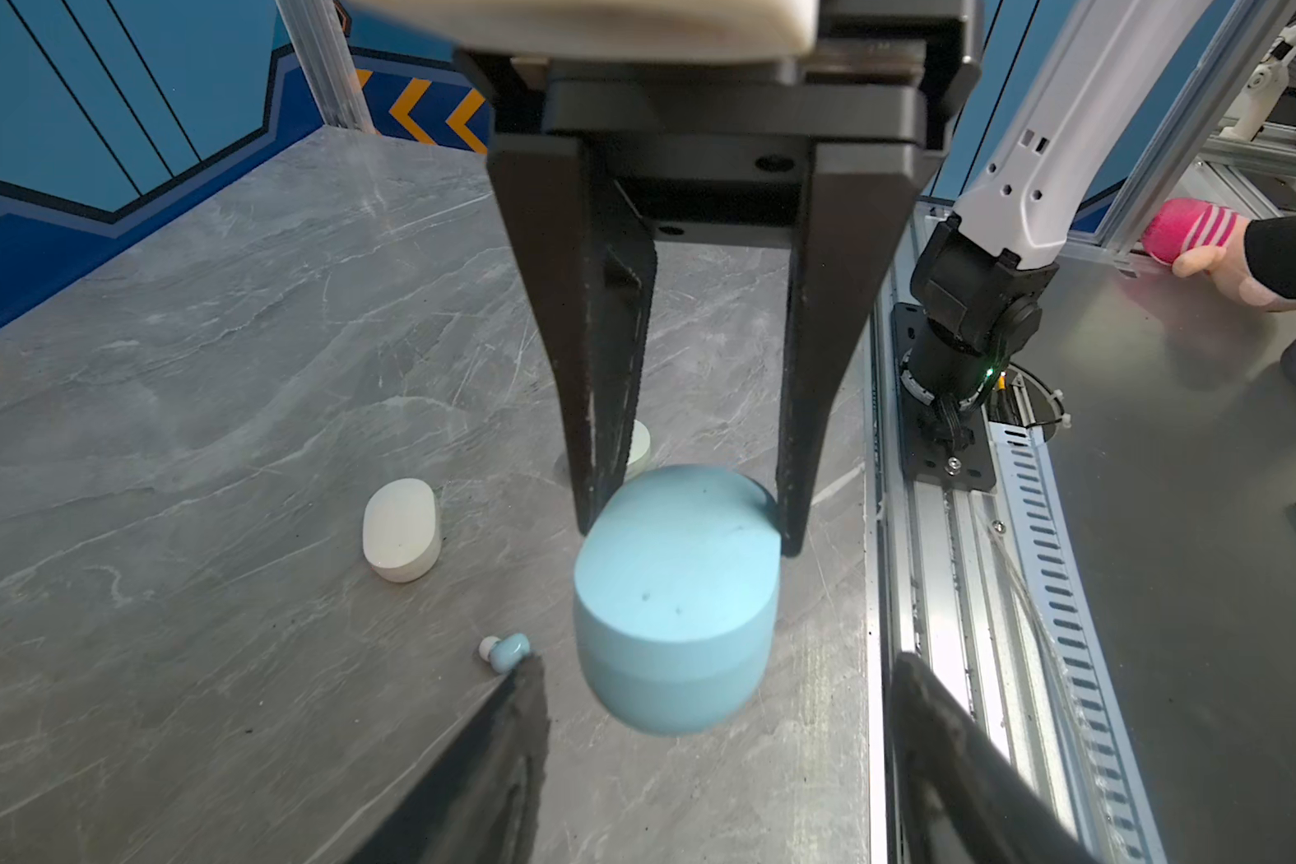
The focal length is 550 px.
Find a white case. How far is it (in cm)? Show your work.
Position in the image: (401, 529)
Edge pixels: (394, 481), (407, 582)
Span in the image = sqrt((407 - 394)**2 + (582 - 481)**2) = 102 px
True span ~ 6.1 cm
Distance from the camera = focal length * true span / span in the image = 550 * 6.1 / 102 = 32.9 cm
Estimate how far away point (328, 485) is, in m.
0.380
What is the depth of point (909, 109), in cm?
9.7
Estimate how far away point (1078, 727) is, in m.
0.323
